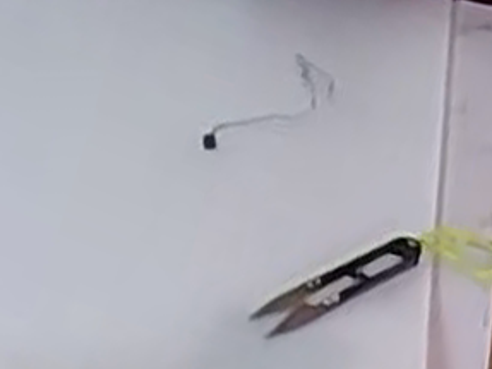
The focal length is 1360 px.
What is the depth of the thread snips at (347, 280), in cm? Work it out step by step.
Edges: (254, 319), (413, 236)
Physical span ≈ 9.3 cm
Apparent span = √((413 − 254)² + (319 − 236)²) = 179 px
Depth = focal length × physical span ÷ apparent span = 1360 × 9.3 ÷ 179 = 70.7 cm
